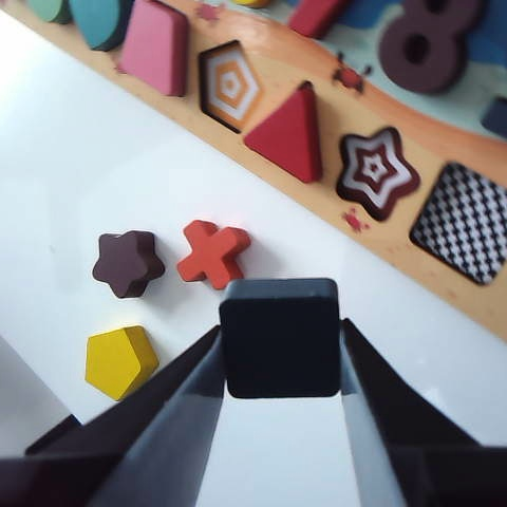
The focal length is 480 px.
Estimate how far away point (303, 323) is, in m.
0.111
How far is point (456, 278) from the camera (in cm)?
17.8
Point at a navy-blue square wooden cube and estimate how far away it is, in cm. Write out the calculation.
Location: (279, 322)
Endpoints: (279, 280), (281, 396)
Size in pixels = sqrt((281 - 279)**2 + (396 - 280)**2) = 116 px
Actual size ~ 2.8 cm
Distance from the camera = focal length * actual size / size in pixels = 480 * 2.8 / 116 = 11.6 cm
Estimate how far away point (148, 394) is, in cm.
8.0
